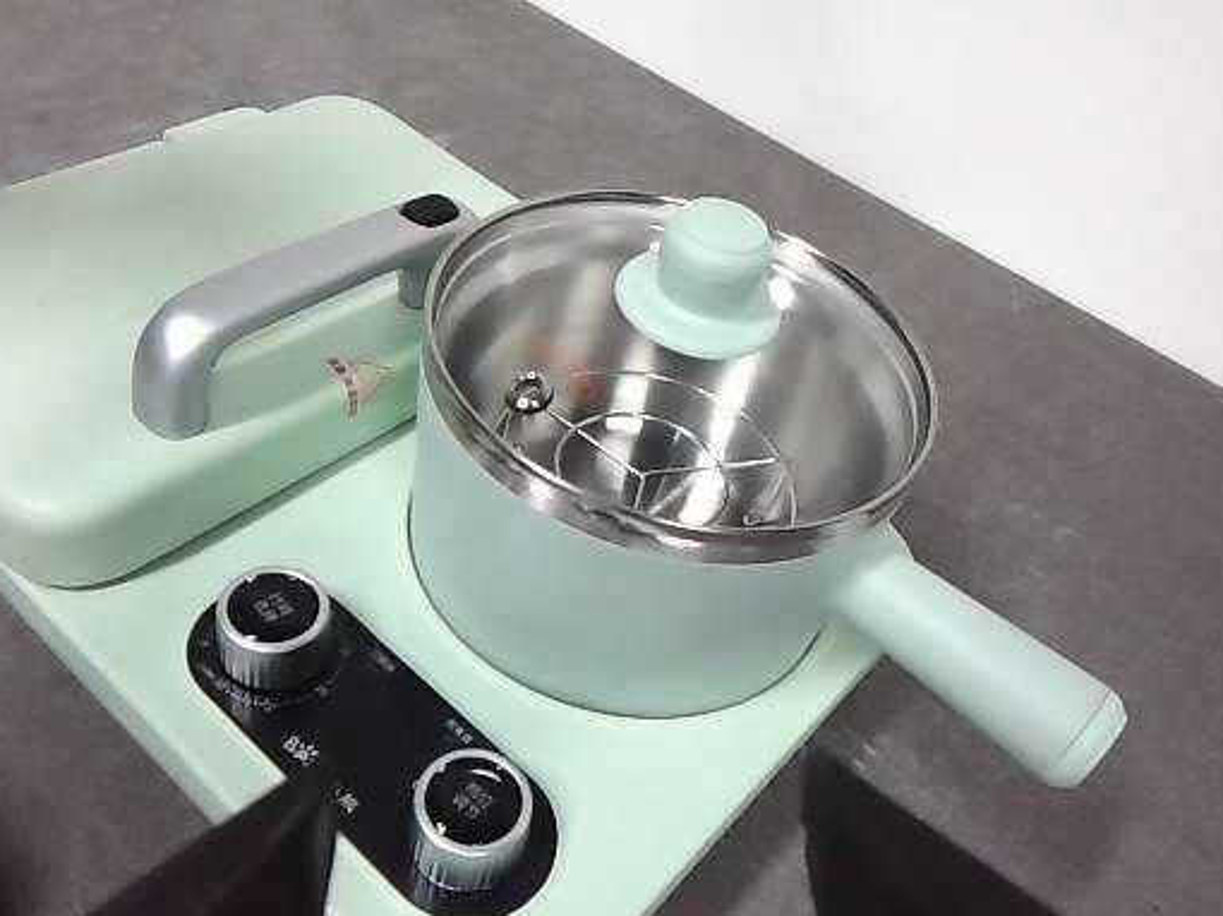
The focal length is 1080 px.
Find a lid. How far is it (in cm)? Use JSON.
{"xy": [631, 428], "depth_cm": 39.1}
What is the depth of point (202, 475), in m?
0.344
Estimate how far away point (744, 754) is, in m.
0.341
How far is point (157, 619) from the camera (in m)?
0.336
